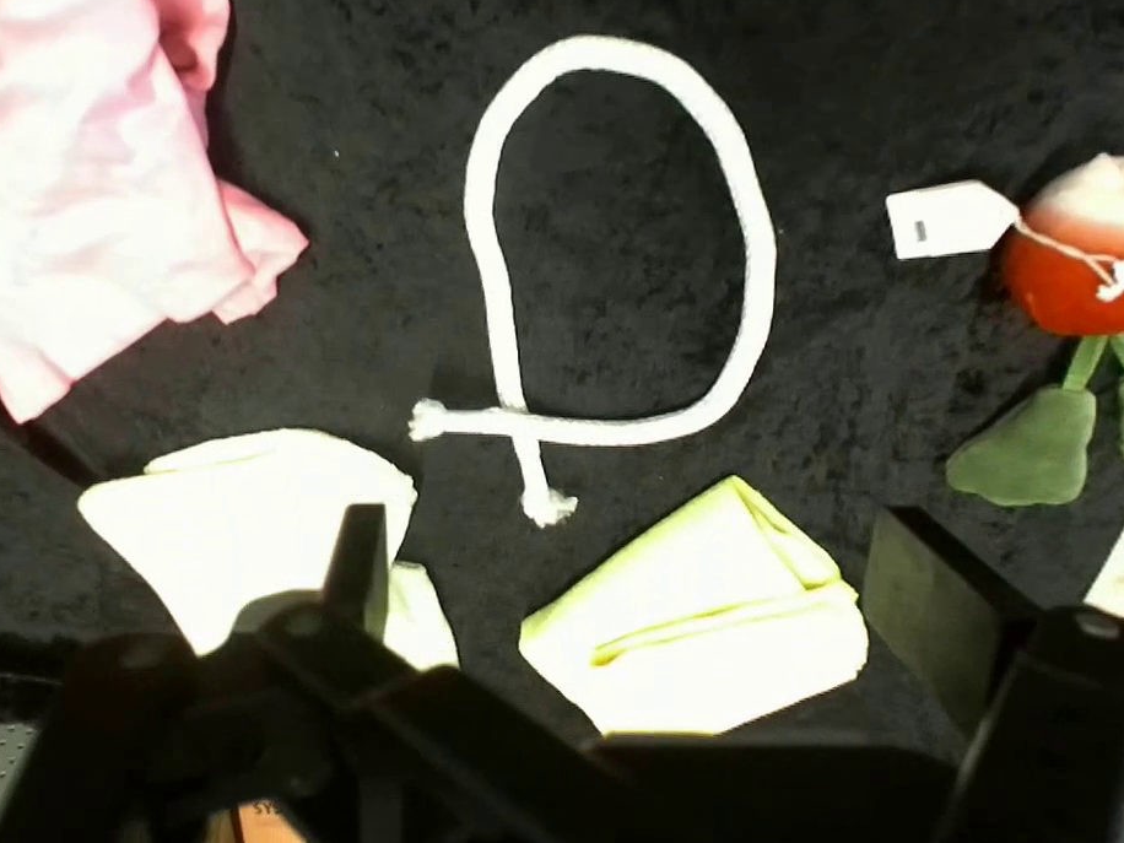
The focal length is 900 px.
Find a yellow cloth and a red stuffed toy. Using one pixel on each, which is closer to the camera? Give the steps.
Yellow cloth: at (690, 639), depth ~ 53.1 cm
Red stuffed toy: at (1082, 234), depth ~ 37.3 cm
Depths: 37.3 < 53.1
Closer: red stuffed toy
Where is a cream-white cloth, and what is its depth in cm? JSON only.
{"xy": [249, 517], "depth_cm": 53.6}
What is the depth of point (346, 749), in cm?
9.7
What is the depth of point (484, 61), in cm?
41.4
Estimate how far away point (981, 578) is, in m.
0.129
